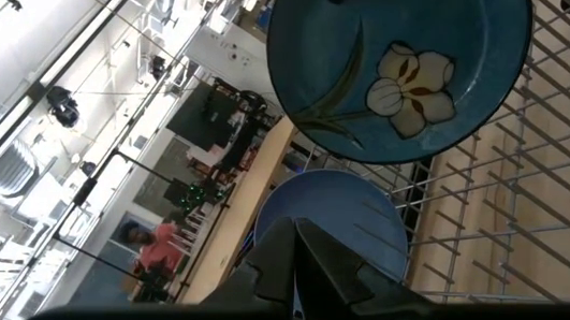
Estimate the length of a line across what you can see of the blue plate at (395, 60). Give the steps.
True size ≈ 20.0 cm
Edge pixels: (269, 69), (520, 69)
Size in pixels = 520 - 269 = 251 px
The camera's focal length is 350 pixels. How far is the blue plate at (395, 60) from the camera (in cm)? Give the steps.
Depth = focal length × true size / size in pixels = 350 × 20.0 / 251 = 27.9 cm
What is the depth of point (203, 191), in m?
3.09
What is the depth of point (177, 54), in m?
4.57
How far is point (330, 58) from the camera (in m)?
0.32
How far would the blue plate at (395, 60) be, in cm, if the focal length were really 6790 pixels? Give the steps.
Depth = focal length × true size / size in pixels = 6790 × 20.0 / 251 = 541.0 cm
